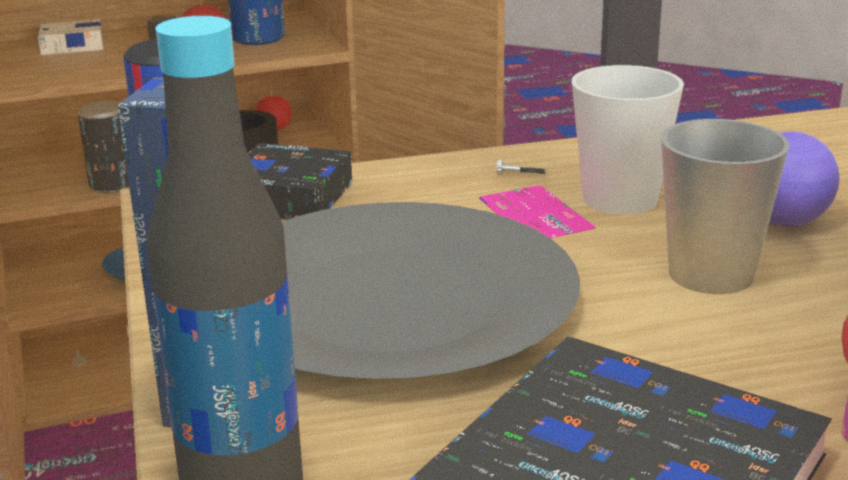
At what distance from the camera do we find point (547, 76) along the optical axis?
3323mm

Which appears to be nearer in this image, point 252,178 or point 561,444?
point 252,178

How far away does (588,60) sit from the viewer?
3454mm

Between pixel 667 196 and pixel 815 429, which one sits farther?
pixel 667 196

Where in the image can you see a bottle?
(219, 275)

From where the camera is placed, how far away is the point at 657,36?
7.623 ft

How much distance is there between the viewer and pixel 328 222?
81.4 centimetres

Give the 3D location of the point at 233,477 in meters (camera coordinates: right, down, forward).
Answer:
(-0.088, 0.109, 0.534)

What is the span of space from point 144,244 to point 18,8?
1.356 metres

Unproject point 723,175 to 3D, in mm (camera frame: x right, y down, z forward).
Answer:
(179, -39, 693)

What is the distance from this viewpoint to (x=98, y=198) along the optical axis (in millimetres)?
1678

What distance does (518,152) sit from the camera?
966 millimetres

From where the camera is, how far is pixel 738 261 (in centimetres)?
72.7

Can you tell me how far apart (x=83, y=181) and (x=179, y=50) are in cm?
134.0

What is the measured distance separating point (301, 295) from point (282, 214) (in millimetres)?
127

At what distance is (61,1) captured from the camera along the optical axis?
1.801 m

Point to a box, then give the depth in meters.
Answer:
[302, 177], 0.853 meters

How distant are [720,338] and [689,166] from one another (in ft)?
0.344

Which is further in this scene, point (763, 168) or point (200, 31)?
point (763, 168)
